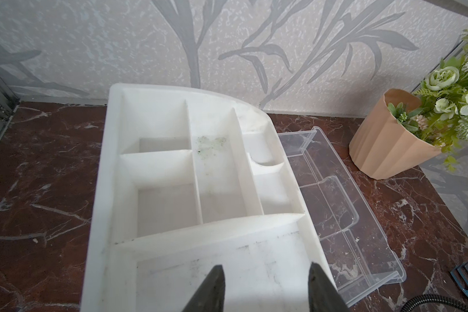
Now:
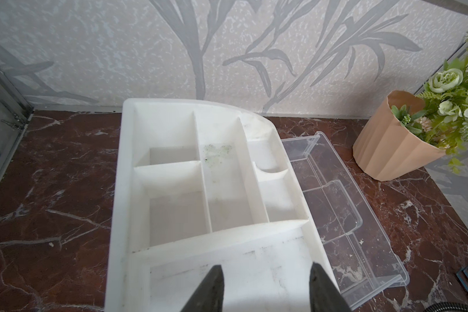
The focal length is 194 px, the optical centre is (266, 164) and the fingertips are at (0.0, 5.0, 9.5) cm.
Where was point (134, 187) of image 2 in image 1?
[119, 176]
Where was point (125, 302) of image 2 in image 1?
[105, 296]
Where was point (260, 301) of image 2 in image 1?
[254, 298]
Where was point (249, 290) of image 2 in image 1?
[242, 286]
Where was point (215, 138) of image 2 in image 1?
[209, 129]
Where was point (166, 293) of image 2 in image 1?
[154, 288]
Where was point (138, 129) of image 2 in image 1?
[126, 116]
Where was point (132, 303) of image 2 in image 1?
[113, 298]
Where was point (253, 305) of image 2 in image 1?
[246, 302]
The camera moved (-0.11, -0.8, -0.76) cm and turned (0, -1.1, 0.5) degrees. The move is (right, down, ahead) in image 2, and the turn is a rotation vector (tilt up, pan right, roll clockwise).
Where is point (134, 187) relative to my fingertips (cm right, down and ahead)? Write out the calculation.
In image 1: (119, 176)
Lens distortion: small
Without the rotation = (119, 176) rotated by (0, 1.1, -0.5) degrees = (125, 177)
Shift in y = 177 - 187 = -10 px
Pixels from centre = 177 - 164 = 13 px
Depth = (focal length * move down - pixels from centre * move ahead) / shift = (194 * (-0.8) - 13 * (-0.76)) / (-10) = (-155.2 - (-9.88)) / (-10) = -145.32 / (-10) = 14.5 cm
Right of the camera = (x - centre x) * depth / focal length = (134 - 266) * 14.5 / 194 = -9.9 cm
Down from the camera = (y - centre y) * depth / focal length = (187 - 164) * 14.5 / 194 = 1.7 cm
Offset = (right, down, depth) - fingertips = (-9.9, 1.7, 14.5) - (0.0, 5.0, 9.5) = (-9.9, -3.3, 5.0) cm
Between the fingers? no
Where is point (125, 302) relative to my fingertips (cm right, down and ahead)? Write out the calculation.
In image 1: (105, 296)
Lens distortion: small
Without the rotation = (105, 296) rotated by (0, 1.1, -0.5) degrees = (112, 295)
Shift in x = 112 - 125 = -13 px
Pixels from centre = 112 - 266 = -154 px
Depth = (focal length * move right - pixels from centre * move ahead) / shift = (194 * (-0.11) - (-154) * (-0.76)) / (-13) = (-21.34 - 117.04) / (-13) = -138.38 / (-13) = 10.6 cm
Right of the camera ~ -7.8 cm
Down from the camera ~ 7.1 cm
Offset = (right, down, depth) - fingertips = (-7.8, 7.1, 10.6) - (0.0, 5.0, 9.5) = (-7.8, 2.1, 1.1) cm
Between the fingers? no
